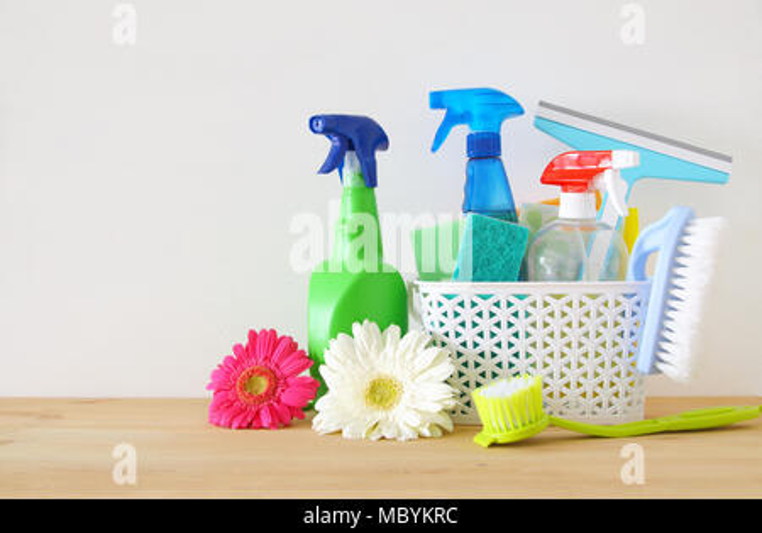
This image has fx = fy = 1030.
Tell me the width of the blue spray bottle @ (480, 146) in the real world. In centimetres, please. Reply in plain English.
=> A grasp on the blue spray bottle @ (480, 146) requires a jaw opening of about 10 centimetres.
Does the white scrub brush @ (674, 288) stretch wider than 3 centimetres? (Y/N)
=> Y
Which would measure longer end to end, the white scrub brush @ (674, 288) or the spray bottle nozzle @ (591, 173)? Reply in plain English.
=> Regardless of how they appear in the image, the bigger of the white scrub brush @ (674, 288) and the spray bottle nozzle @ (591, 173) is the white scrub brush.
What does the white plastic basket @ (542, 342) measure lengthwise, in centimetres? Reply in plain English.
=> The real-world length of the white plastic basket @ (542, 342) comes to approximately 21 centimetres.
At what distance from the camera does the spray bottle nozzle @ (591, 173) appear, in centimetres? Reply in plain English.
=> From the lens, the spray bottle nozzle @ (591, 173) is about 95 centimetres away.
